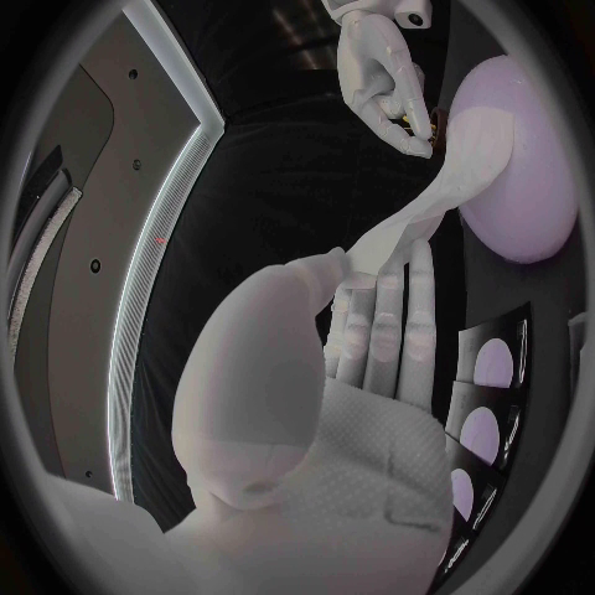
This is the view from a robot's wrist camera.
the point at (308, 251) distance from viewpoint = 28 inches.
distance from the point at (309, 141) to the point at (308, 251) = 25 inches.
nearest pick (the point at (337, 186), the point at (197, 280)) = The point at (337, 186).
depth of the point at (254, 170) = 37 inches.
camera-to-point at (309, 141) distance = 34 inches.
